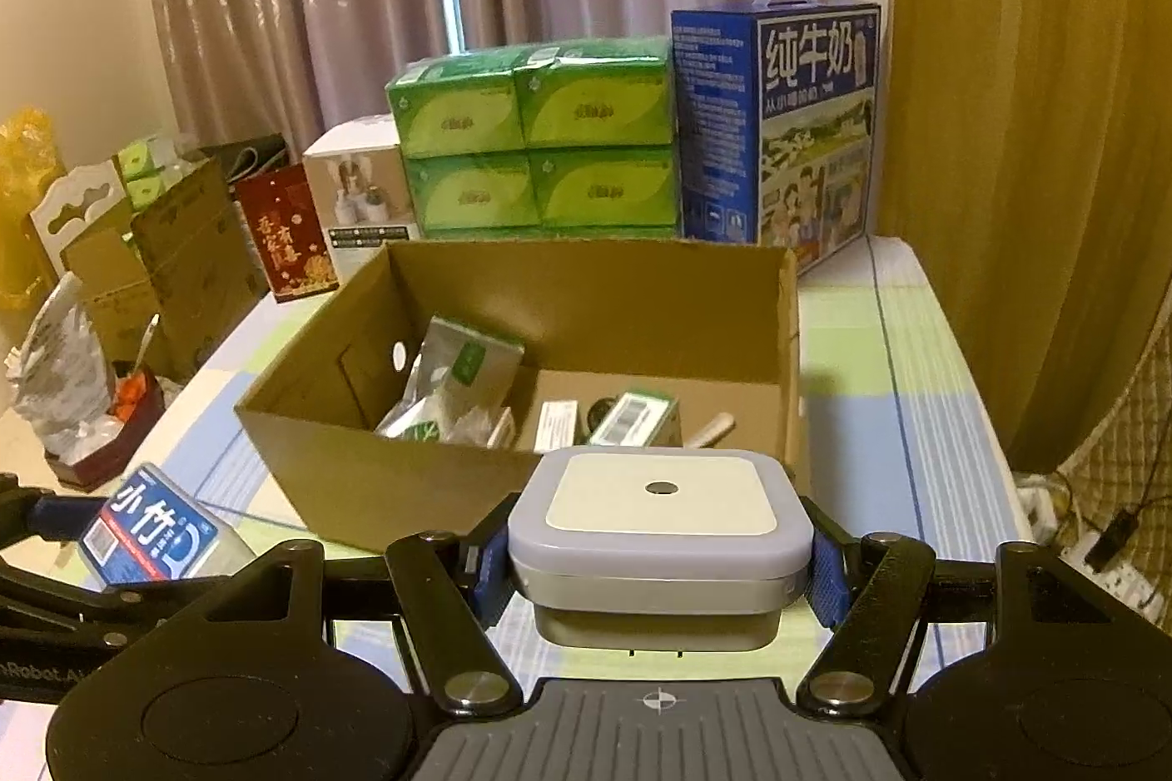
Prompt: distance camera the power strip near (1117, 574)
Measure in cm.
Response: Around 55.9 centimetres.

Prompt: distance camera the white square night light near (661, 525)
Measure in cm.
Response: Around 10.4 centimetres.

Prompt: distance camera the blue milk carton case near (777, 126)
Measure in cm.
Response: Around 50.6 centimetres.

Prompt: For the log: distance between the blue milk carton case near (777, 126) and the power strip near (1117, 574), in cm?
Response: Around 63.7 centimetres.

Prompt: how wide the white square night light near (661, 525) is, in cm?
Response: Around 5.1 centimetres.

